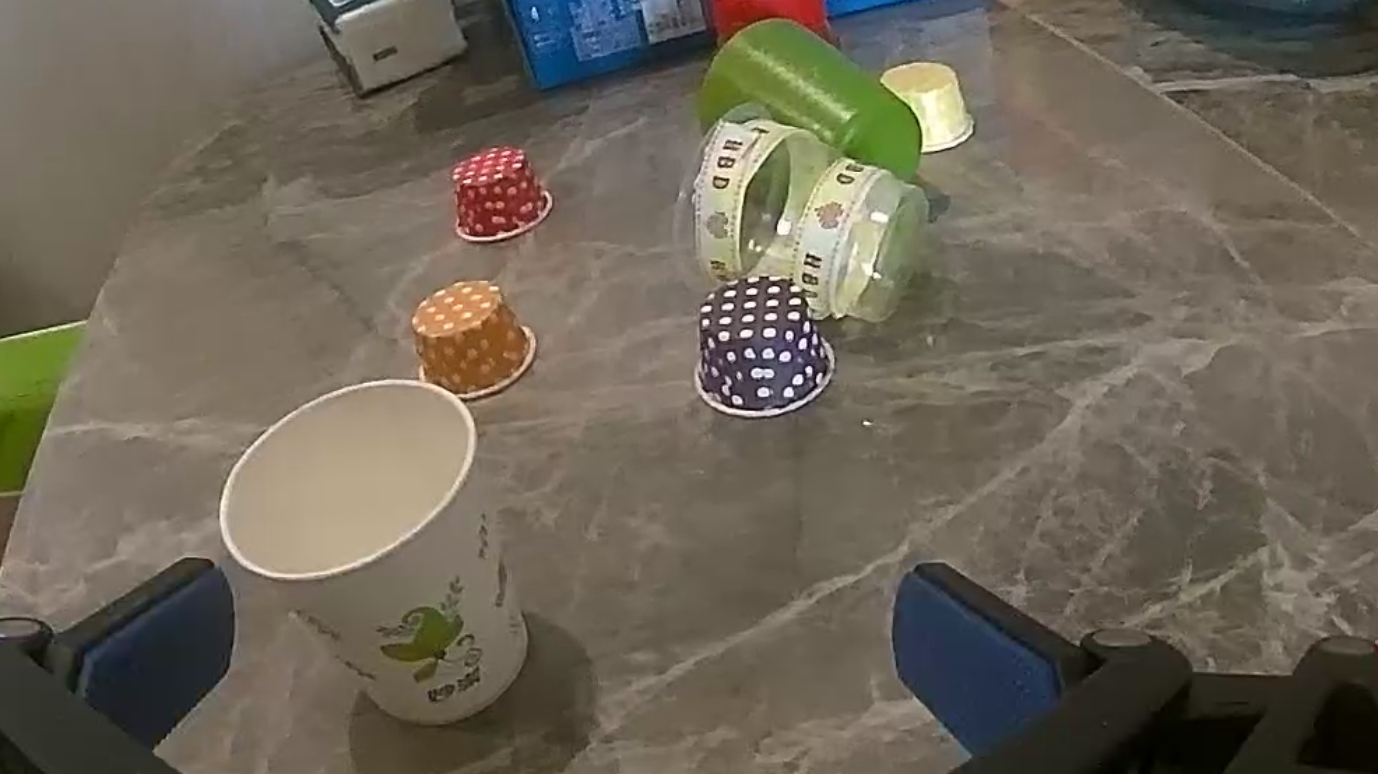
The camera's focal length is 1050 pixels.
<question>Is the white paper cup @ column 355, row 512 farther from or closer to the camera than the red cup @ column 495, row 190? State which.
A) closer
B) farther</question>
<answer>A)</answer>
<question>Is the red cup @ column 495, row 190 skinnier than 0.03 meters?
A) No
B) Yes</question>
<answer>A)</answer>
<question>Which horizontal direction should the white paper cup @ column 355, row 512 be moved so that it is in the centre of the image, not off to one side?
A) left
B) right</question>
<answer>B)</answer>
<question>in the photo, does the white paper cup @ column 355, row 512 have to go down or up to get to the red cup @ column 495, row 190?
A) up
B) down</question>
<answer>A)</answer>
